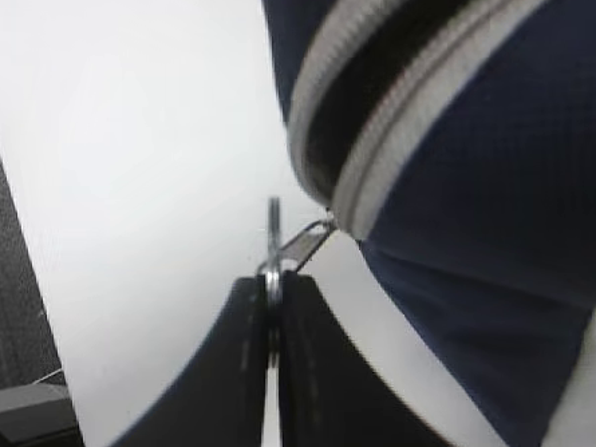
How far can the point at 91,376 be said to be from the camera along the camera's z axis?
25.3cm

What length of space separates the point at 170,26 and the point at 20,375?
2.779 ft

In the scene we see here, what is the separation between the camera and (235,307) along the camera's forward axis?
0.103 m

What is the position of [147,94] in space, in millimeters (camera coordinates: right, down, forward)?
(-69, -59, 296)

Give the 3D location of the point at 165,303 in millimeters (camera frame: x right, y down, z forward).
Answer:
(-52, 31, 260)

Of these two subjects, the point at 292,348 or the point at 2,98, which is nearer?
the point at 292,348

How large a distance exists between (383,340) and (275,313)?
15.2cm

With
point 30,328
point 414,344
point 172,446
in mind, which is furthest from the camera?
point 30,328

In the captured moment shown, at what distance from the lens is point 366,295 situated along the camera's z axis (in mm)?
255

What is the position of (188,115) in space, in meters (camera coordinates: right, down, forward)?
(-0.049, -0.048, 0.289)

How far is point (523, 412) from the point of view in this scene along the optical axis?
0.212 metres

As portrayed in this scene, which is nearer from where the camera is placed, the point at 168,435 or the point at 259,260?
the point at 168,435

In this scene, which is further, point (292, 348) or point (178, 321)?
point (178, 321)

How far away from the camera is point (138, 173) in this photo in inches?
11.09

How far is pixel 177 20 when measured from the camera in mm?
309

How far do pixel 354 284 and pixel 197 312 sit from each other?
6.2 cm

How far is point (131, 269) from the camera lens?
267 mm

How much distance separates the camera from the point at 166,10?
0.312 metres

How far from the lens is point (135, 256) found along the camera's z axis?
0.269 m

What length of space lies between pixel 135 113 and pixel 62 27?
0.067 meters

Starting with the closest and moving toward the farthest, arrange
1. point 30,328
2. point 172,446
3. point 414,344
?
point 172,446 → point 414,344 → point 30,328

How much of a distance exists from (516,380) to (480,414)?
0.103 ft

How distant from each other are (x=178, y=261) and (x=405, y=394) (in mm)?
101
